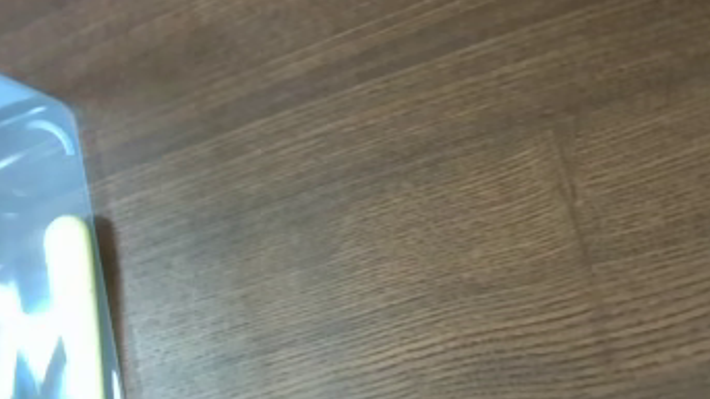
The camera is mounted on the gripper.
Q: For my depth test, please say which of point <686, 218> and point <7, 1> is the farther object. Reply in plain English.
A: Point <7, 1>, it's more distant.
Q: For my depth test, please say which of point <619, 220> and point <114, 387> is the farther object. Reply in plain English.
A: Point <114, 387>, it's more distant.
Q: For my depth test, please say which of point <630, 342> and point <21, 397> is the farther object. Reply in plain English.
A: Point <21, 397>, it's more distant.
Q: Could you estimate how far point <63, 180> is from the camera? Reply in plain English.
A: Roughly 33.2 cm.
